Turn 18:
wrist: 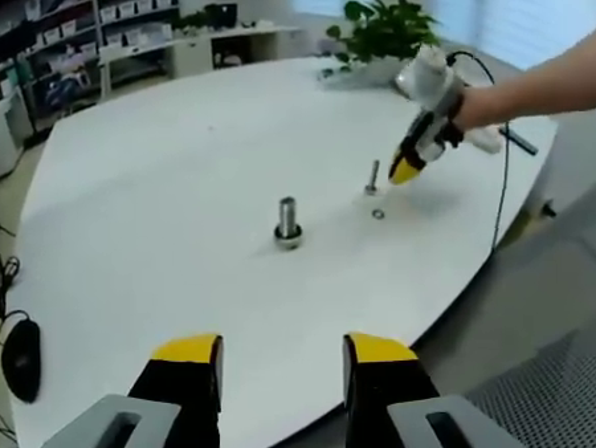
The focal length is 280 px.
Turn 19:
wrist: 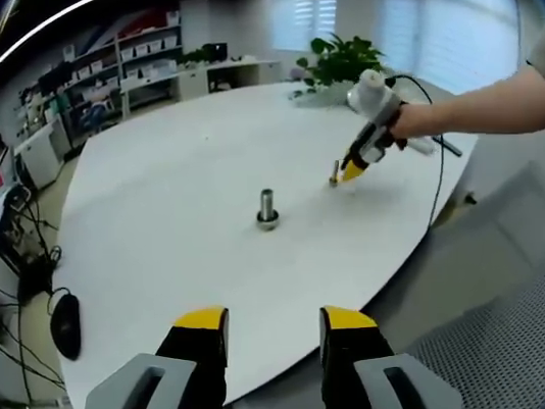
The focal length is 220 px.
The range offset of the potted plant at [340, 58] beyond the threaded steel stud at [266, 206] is 43.6 centimeters.
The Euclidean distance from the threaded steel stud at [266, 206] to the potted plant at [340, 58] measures 83.9 centimeters.
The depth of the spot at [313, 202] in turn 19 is 40.1 centimeters.
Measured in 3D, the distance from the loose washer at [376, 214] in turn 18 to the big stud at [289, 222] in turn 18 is 14.9 centimeters.
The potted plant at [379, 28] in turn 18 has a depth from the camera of 75.3 centimeters.
